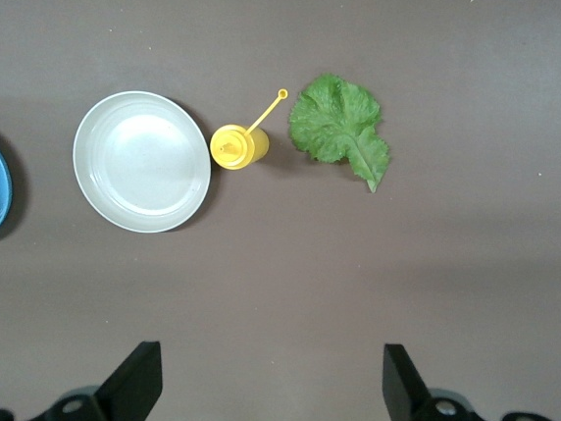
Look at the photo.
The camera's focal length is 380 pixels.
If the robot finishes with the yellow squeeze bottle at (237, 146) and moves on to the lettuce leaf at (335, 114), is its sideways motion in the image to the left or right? right
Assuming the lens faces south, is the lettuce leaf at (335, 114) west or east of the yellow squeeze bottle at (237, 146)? west
